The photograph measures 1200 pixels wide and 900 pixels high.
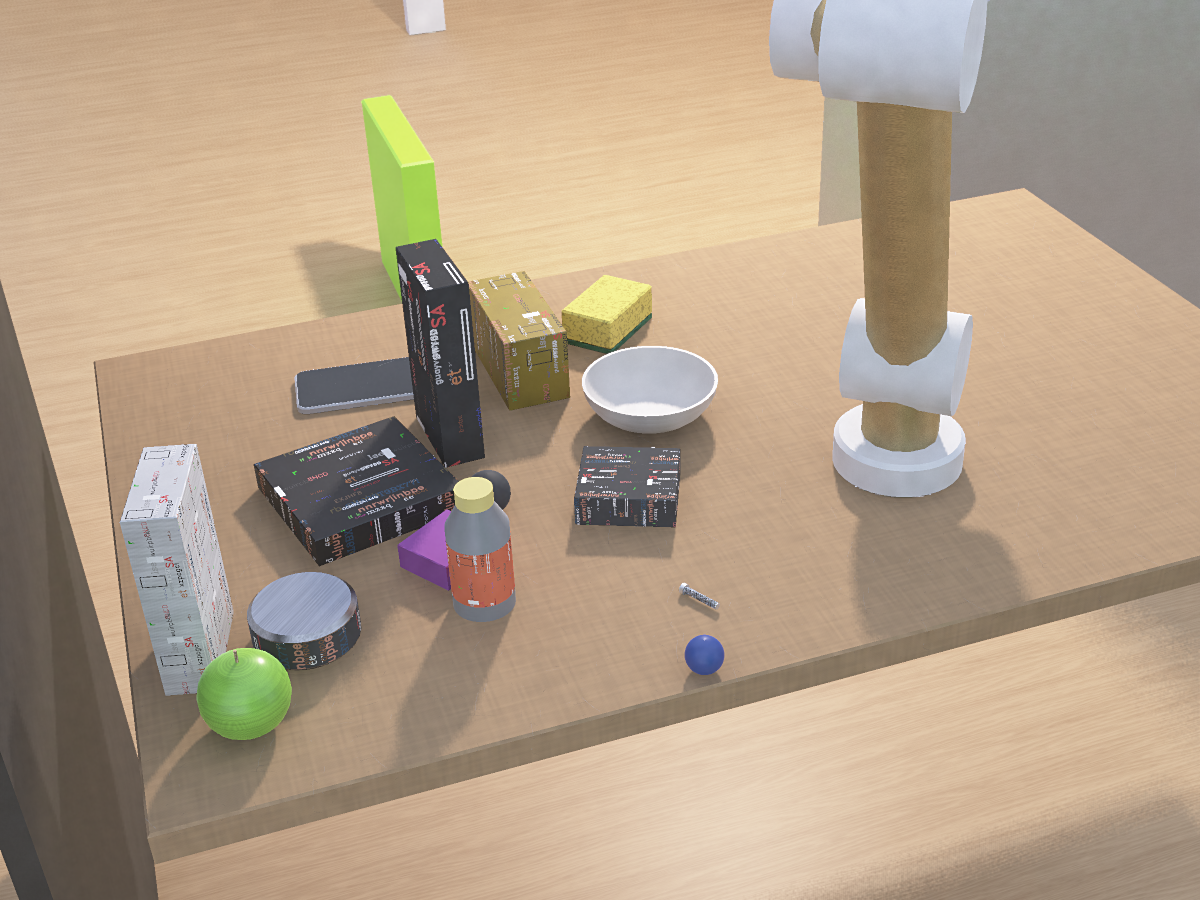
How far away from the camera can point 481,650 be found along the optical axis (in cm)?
115.9

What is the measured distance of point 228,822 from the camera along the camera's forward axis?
103.1 cm

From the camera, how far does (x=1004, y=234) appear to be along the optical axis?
1.73m

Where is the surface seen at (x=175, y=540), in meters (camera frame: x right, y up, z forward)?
(-0.298, -0.064, 1.050)

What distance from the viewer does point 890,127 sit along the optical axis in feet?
3.43

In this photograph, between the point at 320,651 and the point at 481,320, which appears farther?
the point at 481,320

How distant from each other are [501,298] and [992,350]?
498 millimetres

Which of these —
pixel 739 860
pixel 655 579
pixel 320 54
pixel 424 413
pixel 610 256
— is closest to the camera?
pixel 655 579

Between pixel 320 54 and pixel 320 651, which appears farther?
pixel 320 54

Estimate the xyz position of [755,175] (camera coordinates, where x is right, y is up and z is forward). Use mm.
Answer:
(352, 621, 3385)

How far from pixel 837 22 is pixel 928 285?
25.7 centimetres

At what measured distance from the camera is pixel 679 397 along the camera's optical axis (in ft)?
4.75

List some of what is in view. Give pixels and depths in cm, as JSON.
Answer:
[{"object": "box", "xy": [441, 351], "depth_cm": 130.5}, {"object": "bottle", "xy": [479, 553], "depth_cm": 115.0}]

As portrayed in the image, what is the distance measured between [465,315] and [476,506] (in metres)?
0.23

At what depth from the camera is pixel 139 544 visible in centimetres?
105.0

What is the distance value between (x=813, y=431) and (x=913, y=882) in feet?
2.04

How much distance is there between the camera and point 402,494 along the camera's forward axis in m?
1.29

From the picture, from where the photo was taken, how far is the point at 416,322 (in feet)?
4.38
